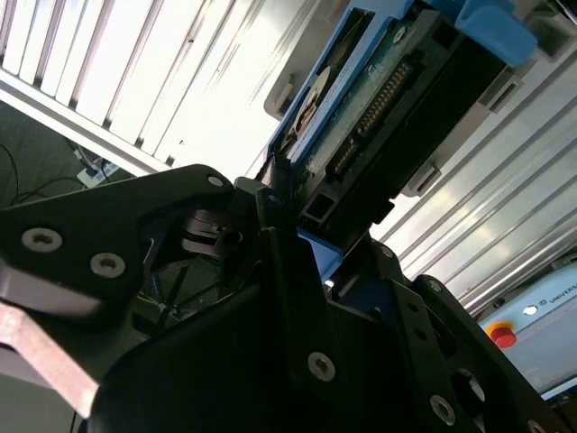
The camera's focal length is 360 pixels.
What distance separates pixel (298, 64) from the camera?
A. 23cm B. 53cm C. 35cm
Answer:
C
Find the depth of pixel (460, 240).
A. 22cm B. 32cm C. 46cm
Answer:
C
What depth does the camera see pixel (391, 269) at?
A. 6cm B. 12cm
Answer:
B
In terms of distance from the camera, by what margin does pixel (362, 262) exceed pixel (425, 59)?
Answer:
3cm
Estimate the distance that separates pixel (425, 59) and pixel (362, 262).
A. 12cm B. 7cm
Answer:
B
Would you say pixel (229, 66) or pixel (464, 110) is farther from the camera?
A. pixel (229, 66) B. pixel (464, 110)
Answer:
A
How far are pixel (464, 110) and pixel (460, 240) from each other?
A. 18cm B. 40cm C. 61cm D. 27cm
Answer:
B
What is the true 3D distance from pixel (298, 64) to pixel (391, 269)?
A. 28cm B. 16cm
Answer:
A
